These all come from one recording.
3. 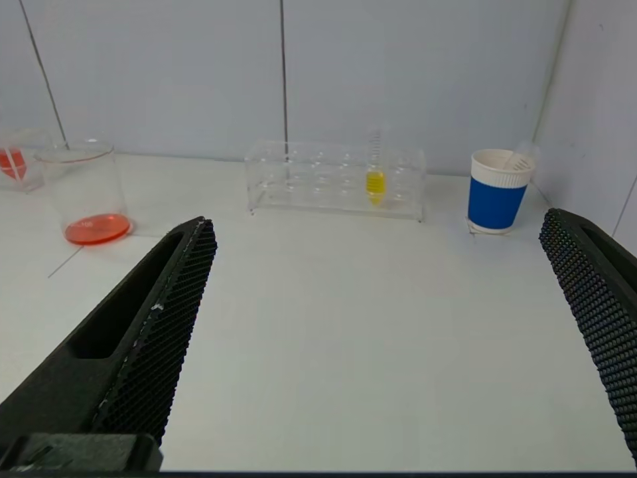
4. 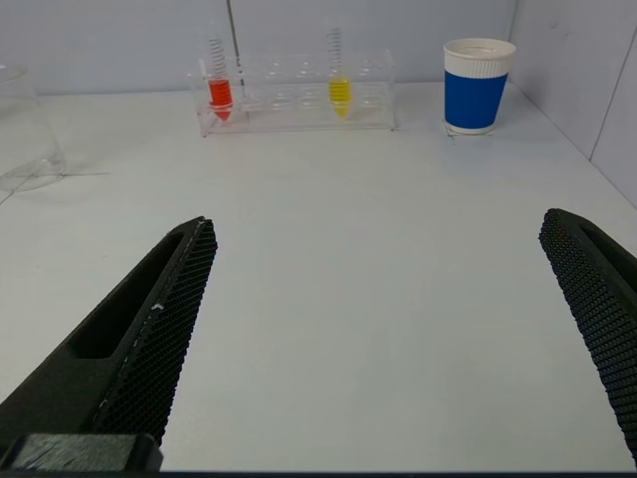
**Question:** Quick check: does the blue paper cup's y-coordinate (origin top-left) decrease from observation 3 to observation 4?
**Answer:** yes

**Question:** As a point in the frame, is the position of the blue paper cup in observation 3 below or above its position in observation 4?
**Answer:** below

